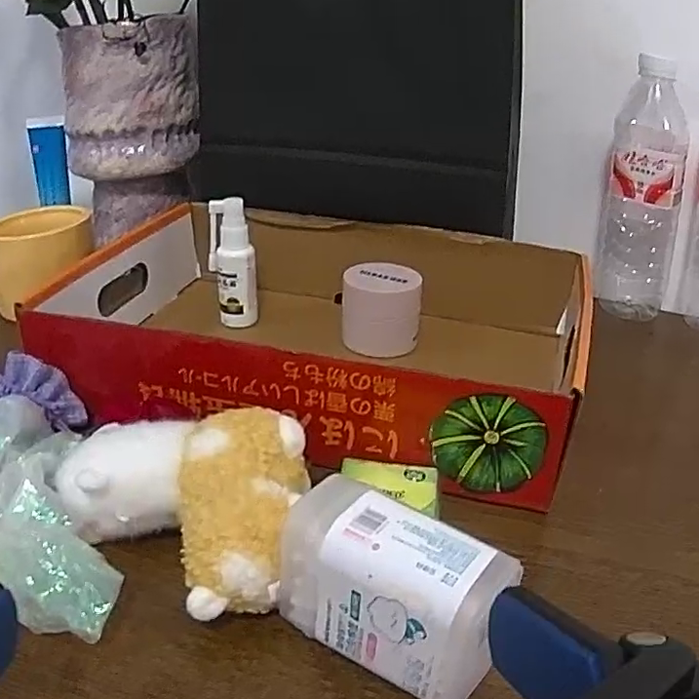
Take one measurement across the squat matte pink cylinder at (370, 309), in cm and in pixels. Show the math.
True size ~ 5.4 cm
Edges: (341, 307), (420, 313)
Size in the image = sqrt((420 - 341)**2 + (313 - 307)**2) = 79 px
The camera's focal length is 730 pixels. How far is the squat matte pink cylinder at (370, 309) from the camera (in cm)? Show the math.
Distance = focal length * true size / size in the image = 730 * 5.4 / 79 = 49.9 cm
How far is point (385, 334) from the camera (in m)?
0.49
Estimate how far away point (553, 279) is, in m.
0.50
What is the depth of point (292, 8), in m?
0.48
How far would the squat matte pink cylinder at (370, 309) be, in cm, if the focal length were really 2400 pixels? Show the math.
Distance = focal length * true size / size in the image = 2400 * 5.4 / 79 = 164.1 cm
